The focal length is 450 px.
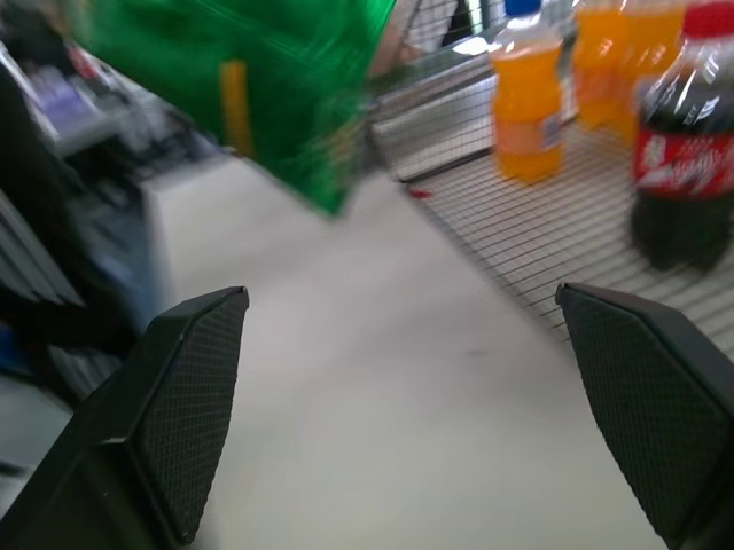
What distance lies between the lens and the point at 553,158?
416 millimetres

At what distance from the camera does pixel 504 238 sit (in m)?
0.378

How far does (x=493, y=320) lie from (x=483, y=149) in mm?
266

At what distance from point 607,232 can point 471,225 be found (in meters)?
0.109

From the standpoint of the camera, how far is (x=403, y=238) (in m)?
0.406

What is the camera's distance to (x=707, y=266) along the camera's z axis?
29.7 centimetres

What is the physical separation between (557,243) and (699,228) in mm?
99

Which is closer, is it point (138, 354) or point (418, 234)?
point (138, 354)

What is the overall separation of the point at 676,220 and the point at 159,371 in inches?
12.30

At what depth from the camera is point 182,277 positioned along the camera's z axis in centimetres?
47.5

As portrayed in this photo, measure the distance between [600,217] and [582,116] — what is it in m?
0.155

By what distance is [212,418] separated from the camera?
0.079 meters

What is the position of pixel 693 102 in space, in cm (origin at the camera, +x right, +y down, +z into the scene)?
(18.4, -9.7, 24.6)

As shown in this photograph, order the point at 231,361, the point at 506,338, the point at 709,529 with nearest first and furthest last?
the point at 709,529 < the point at 231,361 < the point at 506,338

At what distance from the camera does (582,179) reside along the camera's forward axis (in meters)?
0.423

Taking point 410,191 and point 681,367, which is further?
point 410,191

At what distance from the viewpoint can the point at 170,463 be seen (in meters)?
0.063

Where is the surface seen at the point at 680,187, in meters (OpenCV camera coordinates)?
(0.190, -0.053, 0.264)

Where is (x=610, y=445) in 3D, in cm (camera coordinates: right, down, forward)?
(4.6, 3.1, 8.1)

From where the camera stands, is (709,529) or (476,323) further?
(476,323)

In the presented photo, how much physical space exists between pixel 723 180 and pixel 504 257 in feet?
0.480

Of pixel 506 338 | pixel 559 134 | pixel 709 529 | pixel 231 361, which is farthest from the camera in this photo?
pixel 559 134

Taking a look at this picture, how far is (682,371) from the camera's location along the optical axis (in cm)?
6.4
